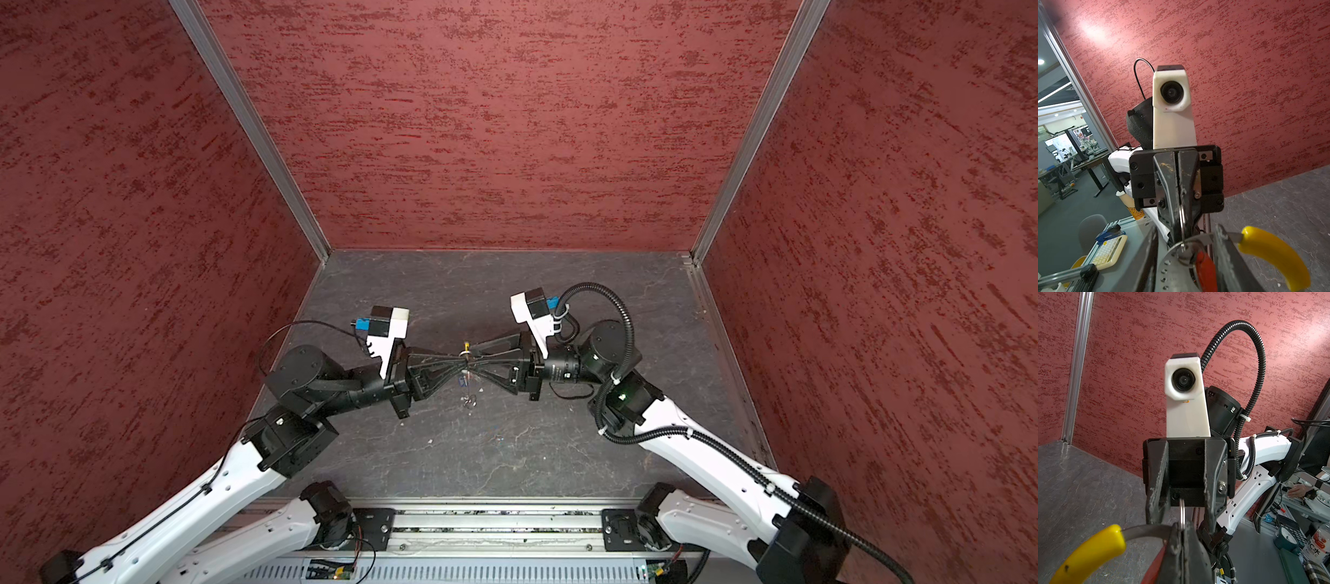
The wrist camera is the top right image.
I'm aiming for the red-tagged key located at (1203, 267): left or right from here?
right
